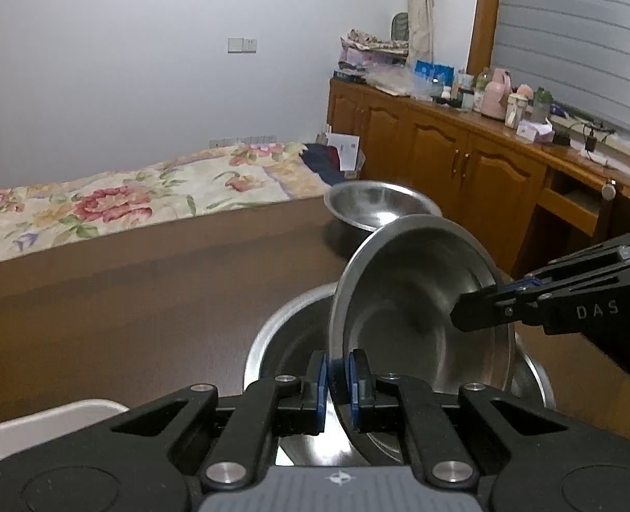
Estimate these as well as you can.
farther from camera (the spot at pixel (397, 136) vs the shiny steel plate at pixel (421, 304)) = the spot at pixel (397, 136)
depth reading for the spot at pixel (528, 348) = 1.0 feet
farther one between the spot at pixel (64, 291) and the spot at pixel (527, 47) = the spot at pixel (527, 47)
